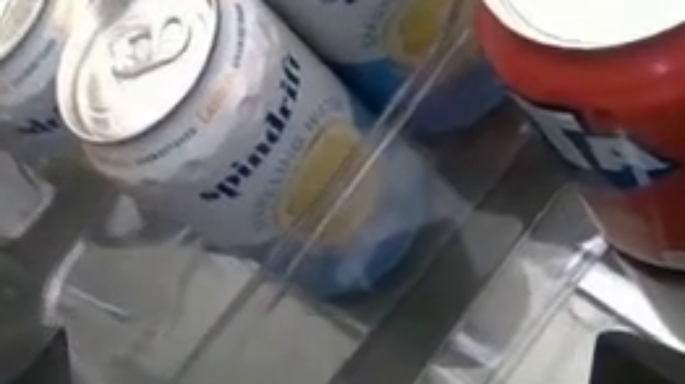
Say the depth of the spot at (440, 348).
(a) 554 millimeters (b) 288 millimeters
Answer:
(b)
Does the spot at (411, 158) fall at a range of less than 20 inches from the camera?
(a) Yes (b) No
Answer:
(a)
